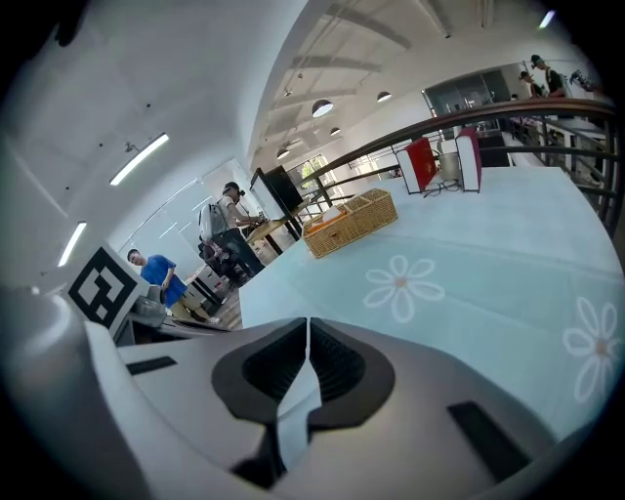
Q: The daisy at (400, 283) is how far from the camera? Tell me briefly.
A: From the viewpoint of this photo, the daisy at (400, 283) is 0.8 feet away.
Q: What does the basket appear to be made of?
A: Woven wicker
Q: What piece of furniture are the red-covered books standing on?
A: A table
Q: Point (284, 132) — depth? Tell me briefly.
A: Point (284, 132) sits 13.5 feet from the camera.
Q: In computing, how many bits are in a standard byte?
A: A standard byte contains eight bits.
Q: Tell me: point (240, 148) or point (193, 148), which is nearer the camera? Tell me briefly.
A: Looking at point (240, 148) and point (193, 148), the camera sits closer to point (193, 148).
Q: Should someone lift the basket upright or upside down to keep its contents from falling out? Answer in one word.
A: Upright
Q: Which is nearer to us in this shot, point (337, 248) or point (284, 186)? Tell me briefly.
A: Between point (337, 248) and point (284, 186), the one more in the foreground is point (337, 248).
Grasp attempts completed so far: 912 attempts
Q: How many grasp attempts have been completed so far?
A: So far, 912 grasp attempts have been completed.
